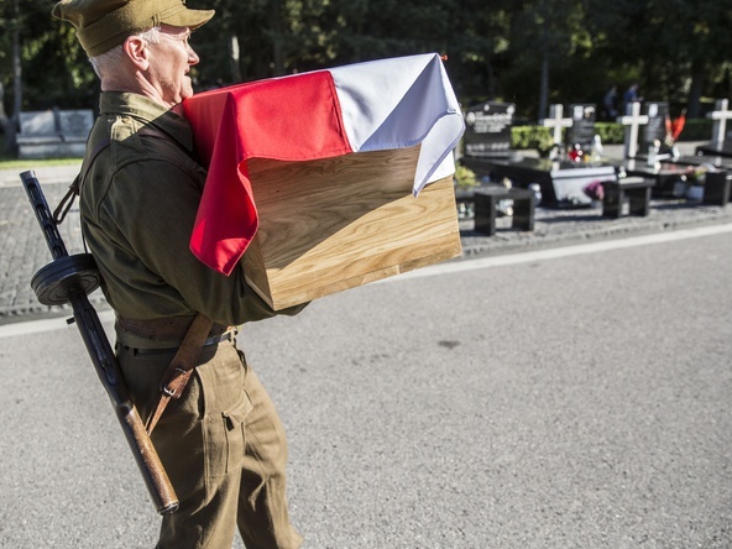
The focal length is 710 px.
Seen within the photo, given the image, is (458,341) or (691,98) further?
(691,98)

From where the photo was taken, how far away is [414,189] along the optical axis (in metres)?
1.97

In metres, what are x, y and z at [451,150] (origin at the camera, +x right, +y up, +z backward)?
(0.24, 0.34, -1.97)

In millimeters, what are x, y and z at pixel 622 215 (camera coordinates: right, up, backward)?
(3575, 821, -9982)

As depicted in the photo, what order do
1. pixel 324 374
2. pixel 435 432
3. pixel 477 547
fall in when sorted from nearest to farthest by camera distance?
pixel 477 547 < pixel 435 432 < pixel 324 374

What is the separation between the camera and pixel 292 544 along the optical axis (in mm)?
2481

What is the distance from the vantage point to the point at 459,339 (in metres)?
5.40

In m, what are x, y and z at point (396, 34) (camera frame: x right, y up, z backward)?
(1.10, 8.79, -25.77)

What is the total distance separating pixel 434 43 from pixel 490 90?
29.9 feet

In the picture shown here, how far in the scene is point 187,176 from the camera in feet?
5.81

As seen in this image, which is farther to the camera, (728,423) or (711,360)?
(711,360)

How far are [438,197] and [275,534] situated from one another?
1281mm

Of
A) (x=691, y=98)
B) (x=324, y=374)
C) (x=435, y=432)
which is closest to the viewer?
(x=435, y=432)

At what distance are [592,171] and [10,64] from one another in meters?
28.6

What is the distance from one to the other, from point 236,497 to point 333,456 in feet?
5.06

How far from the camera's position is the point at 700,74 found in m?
29.0

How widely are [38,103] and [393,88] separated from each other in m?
32.4

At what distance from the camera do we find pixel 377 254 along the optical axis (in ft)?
6.57

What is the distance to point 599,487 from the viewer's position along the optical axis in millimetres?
3415

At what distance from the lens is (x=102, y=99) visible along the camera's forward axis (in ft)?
6.54

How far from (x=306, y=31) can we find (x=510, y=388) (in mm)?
20972

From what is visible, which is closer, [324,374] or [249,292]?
[249,292]

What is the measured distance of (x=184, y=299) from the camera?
1853 mm
